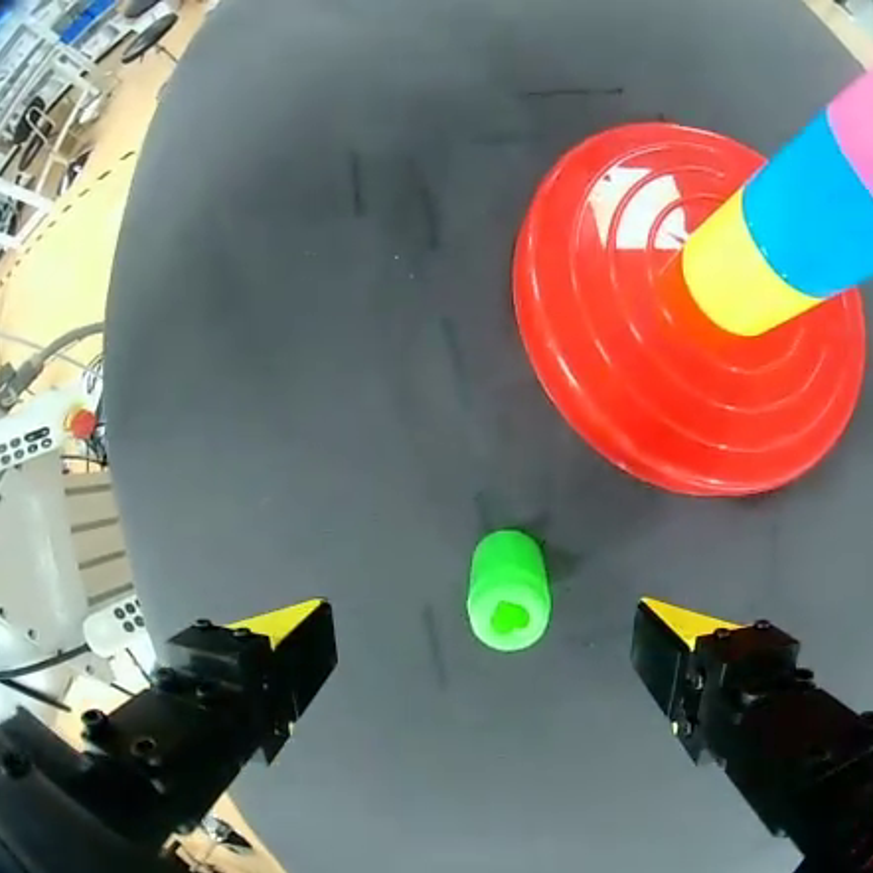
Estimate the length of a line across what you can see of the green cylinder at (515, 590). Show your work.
Physical span ≈ 2.2 cm
Edges: (469, 590), (548, 590)
Span in pixels = 548 - 469 = 79 px
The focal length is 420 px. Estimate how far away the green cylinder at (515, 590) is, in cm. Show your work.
Depth = focal length × physical span / span in pixels = 420 × 2.2 / 79 = 11.7 cm
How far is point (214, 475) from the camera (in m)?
0.166
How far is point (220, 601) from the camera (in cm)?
17.1
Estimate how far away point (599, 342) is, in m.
0.136
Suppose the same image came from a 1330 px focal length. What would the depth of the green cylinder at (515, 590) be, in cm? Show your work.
Depth = focal length × physical span / span in pixels = 1330 × 2.2 / 79 = 37.0 cm
